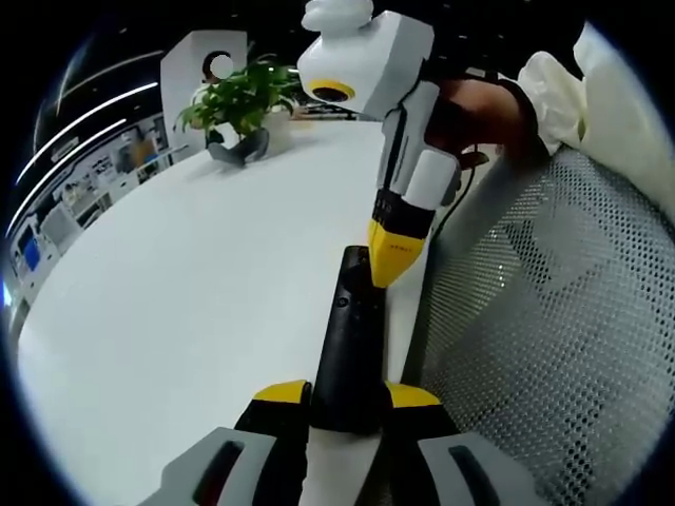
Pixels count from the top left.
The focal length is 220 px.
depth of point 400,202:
4.3in
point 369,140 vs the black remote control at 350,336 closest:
the black remote control at 350,336
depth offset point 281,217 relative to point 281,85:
-6.6in
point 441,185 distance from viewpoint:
3.8in
